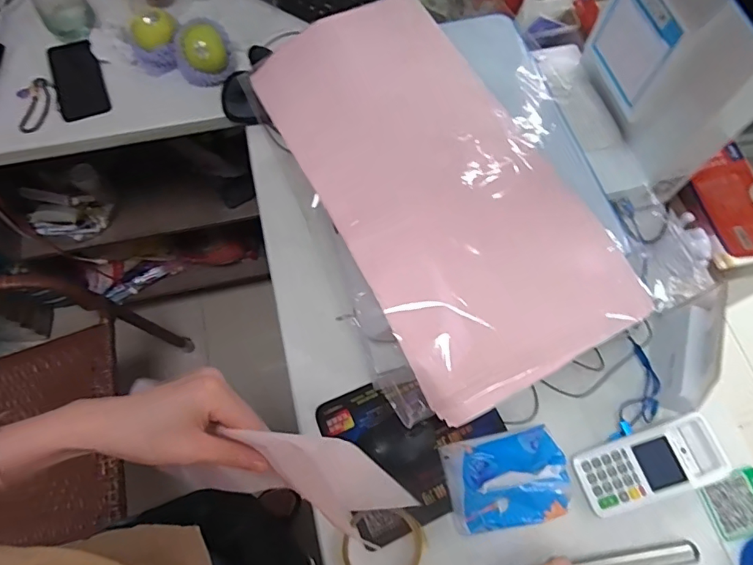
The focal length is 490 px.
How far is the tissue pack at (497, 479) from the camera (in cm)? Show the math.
Edges: (449, 494), (568, 467)
Physical span ~ 13.9 cm
Span in pixels = sqrt((568 - 449)**2 + (494 - 467)**2) = 122 px
Depth = focal length * physical span / span in pixels = 490 * 13.9 / 122 = 55.8 cm
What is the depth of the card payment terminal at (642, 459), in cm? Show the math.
Edges: (582, 491), (719, 443)
Physical span ~ 17.4 cm
Span in pixels = sqrt((719 - 582)**2 + (491 - 443)**2) = 145 px
Depth = focal length * physical span / span in pixels = 490 * 17.4 / 145 = 58.8 cm
